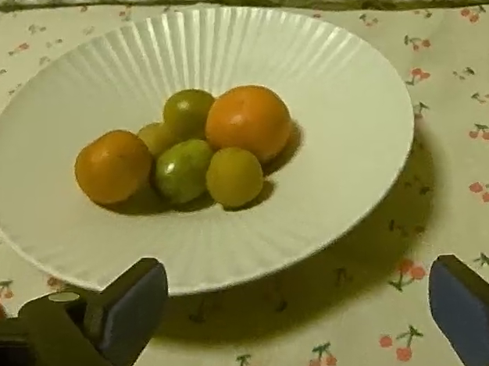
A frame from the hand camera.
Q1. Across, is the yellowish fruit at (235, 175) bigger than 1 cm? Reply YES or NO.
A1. YES

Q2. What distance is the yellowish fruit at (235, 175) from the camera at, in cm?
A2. about 25.9 cm

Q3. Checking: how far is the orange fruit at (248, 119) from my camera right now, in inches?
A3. about 10.9 in

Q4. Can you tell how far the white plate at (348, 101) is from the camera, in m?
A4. about 0.297 m

